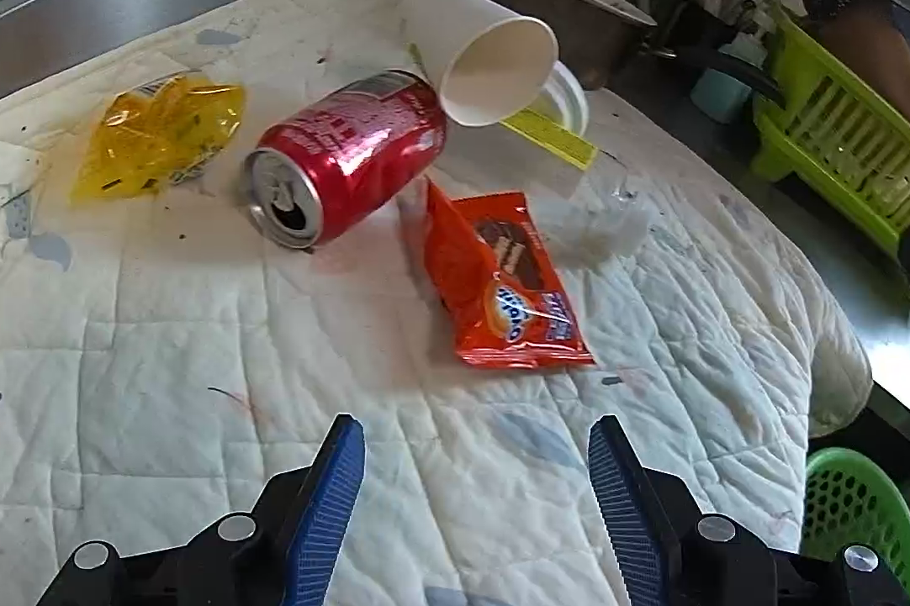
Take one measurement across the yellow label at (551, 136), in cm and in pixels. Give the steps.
Actual size ≈ 5.6 cm
Edge pixels: (514, 114), (592, 161)
Size in pixels = √((592 − 514)² + (161 − 114)²) = 91 px
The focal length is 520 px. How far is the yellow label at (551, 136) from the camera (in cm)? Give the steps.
Distance = focal length × actual size ÷ size in pixels = 520 × 5.6 ÷ 91 = 32.0 cm
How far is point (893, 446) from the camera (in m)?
0.43
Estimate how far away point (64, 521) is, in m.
0.14
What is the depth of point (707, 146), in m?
0.53
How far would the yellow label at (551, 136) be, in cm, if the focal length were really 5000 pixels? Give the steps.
Distance = focal length × actual size ÷ size in pixels = 5000 × 5.6 ÷ 91 = 307.7 cm
